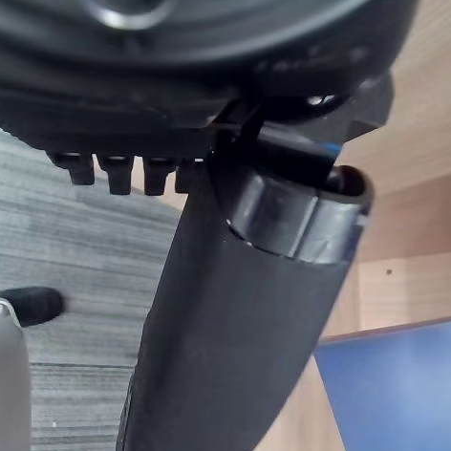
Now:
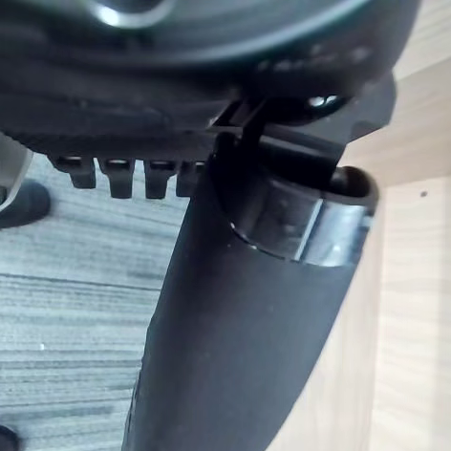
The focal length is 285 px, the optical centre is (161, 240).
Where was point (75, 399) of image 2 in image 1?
out of view
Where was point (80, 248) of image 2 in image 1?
[86, 337]
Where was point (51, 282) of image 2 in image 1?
[61, 367]
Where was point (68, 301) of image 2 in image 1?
[75, 383]
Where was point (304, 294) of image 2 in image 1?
moved
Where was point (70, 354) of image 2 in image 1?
[77, 430]
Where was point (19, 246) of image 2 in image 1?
[38, 338]
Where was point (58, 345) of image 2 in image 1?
[67, 422]
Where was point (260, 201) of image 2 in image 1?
on the gripper
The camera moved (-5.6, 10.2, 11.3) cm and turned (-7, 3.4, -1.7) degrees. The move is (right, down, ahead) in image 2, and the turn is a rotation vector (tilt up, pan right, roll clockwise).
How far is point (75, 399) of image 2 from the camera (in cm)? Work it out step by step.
In image 1: out of view, so can't triangulate
Depth by eye: about 44.6 cm
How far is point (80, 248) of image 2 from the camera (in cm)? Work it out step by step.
In image 1: (86, 337)
Lens distortion: small
Corrected for the turn = (86, 337) rotated by (7, -3.4, 1.7) degrees = (68, 298)
Parallax in y = 298 - 248 = 50 px
Pixels from centre = 298 - 240 = 58 px
Depth = (focal length * move down - pixels from centre * move ahead) / parallax = (285 * 10.2 - 58 * 11.3) / 50 = (2907 - 655.4) / 50 = 2251.6 / 50 = 45.0 cm
